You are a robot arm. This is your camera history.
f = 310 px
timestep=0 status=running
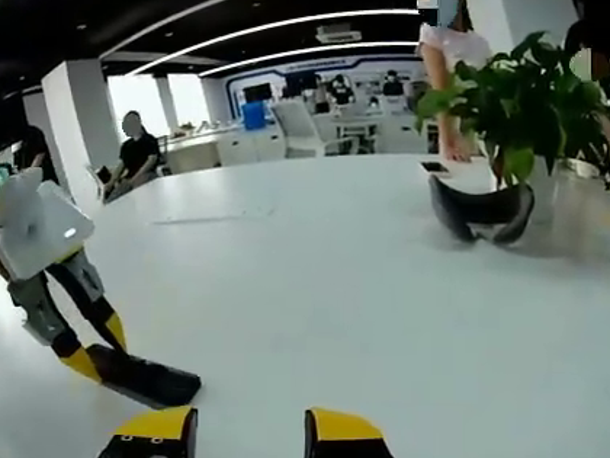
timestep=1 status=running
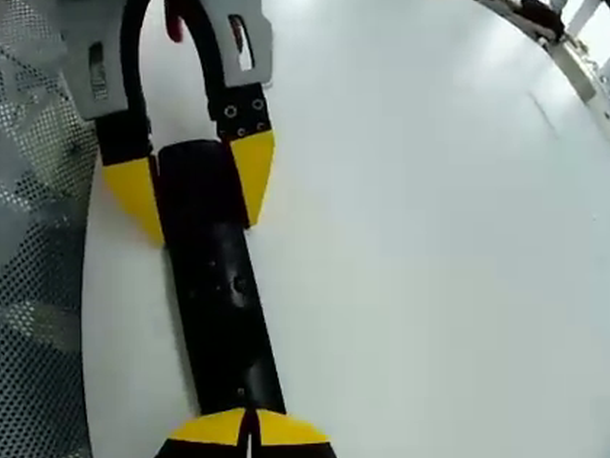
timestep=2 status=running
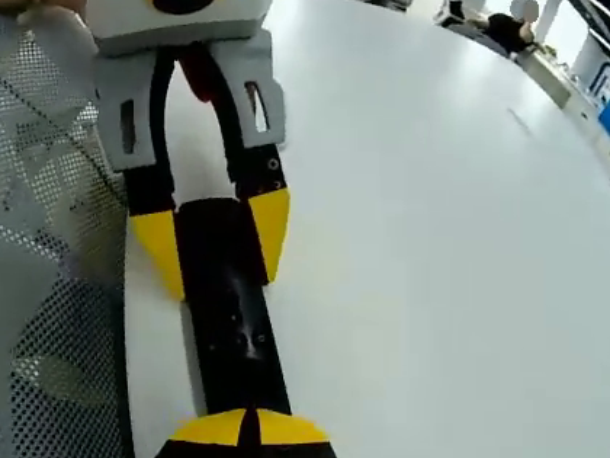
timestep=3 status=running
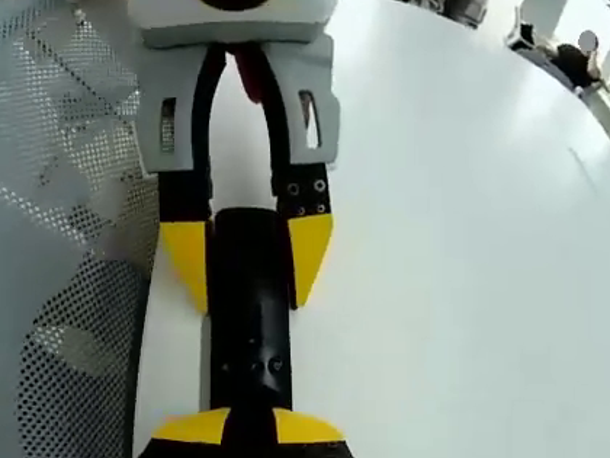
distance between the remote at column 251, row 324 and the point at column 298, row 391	4.2 cm
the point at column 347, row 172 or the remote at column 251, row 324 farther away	the point at column 347, row 172
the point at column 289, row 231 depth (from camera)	13.3 cm
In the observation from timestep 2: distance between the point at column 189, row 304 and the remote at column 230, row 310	2.2 cm
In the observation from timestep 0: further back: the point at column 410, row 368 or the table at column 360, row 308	the table at column 360, row 308
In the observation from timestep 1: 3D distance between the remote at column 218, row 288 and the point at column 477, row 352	16.9 cm
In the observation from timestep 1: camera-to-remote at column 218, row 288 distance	13.0 cm
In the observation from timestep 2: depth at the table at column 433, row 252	20.7 cm
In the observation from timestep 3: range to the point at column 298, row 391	13.5 cm
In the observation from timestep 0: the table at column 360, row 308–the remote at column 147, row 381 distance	22.2 cm
